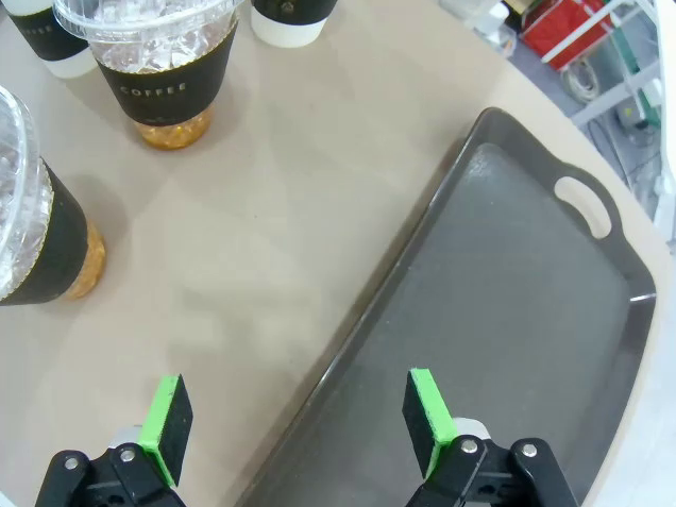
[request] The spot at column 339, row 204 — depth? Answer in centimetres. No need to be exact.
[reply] 27cm
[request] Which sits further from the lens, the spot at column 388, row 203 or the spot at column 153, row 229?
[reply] The spot at column 388, row 203
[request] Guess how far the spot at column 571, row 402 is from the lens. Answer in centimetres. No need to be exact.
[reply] 29cm
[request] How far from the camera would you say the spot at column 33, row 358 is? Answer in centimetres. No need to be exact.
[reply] 20cm
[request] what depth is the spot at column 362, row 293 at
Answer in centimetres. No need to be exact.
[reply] 26cm
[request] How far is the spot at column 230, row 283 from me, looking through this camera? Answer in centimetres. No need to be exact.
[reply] 24cm
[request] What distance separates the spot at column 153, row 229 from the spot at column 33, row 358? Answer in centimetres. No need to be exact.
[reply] 13cm
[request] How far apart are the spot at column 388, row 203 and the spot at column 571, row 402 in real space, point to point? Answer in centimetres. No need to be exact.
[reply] 25cm
